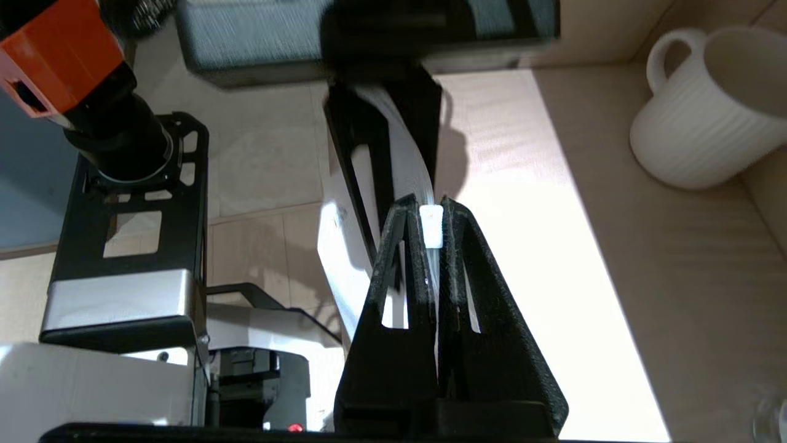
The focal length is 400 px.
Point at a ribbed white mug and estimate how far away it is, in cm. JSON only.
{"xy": [707, 111], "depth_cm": 27.6}
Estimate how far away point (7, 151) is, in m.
0.795
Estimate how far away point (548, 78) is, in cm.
38.9
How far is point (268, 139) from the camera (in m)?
1.326
